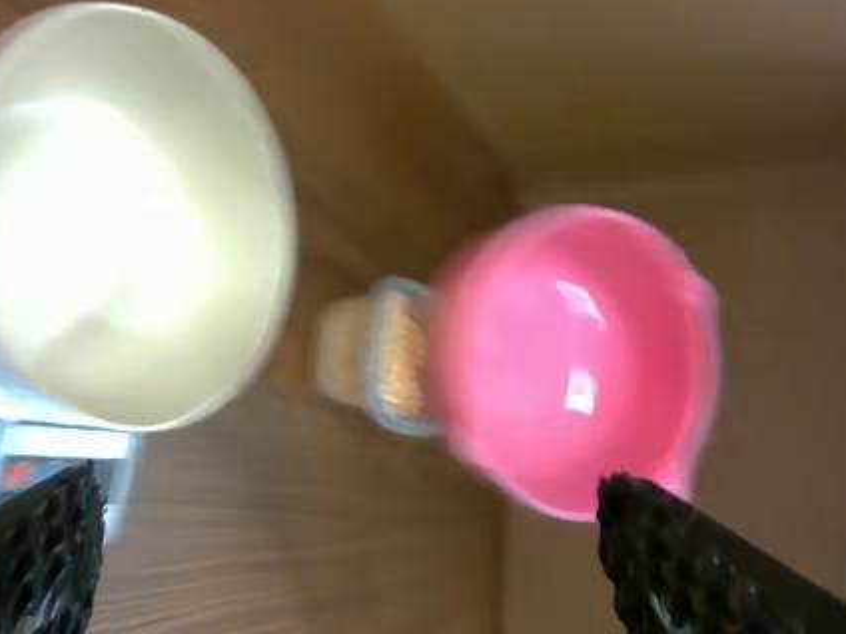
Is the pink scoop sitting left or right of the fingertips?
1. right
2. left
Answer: 1.
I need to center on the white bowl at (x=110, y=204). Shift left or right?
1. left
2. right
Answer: 1.
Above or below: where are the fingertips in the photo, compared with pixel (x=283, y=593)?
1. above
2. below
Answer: 1.
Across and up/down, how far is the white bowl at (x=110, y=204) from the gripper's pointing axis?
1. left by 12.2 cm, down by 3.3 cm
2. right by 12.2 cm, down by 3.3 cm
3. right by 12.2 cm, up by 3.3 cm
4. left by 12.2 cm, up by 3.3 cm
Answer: 1.
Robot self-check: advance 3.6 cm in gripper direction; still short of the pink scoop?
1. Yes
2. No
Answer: 1.
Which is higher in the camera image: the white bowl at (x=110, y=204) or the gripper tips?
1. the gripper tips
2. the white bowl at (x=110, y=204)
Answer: 2.
